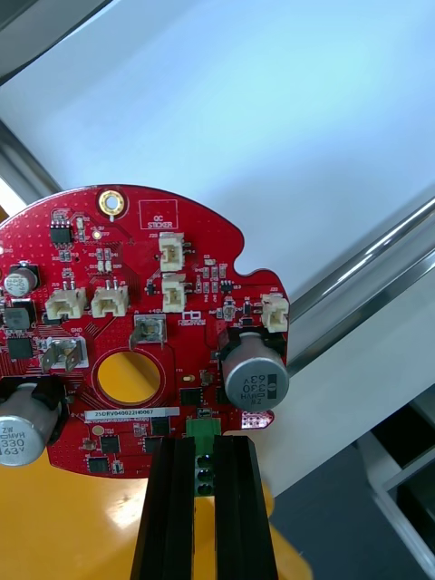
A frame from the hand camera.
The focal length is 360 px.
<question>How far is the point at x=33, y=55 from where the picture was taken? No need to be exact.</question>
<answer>It's about 8 inches away.</answer>
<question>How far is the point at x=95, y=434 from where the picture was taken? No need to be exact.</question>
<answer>It's about 4 inches away.</answer>
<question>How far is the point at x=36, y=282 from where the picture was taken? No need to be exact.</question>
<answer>It's about 4 inches away.</answer>
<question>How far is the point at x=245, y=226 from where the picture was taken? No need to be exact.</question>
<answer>It's about 9 inches away.</answer>
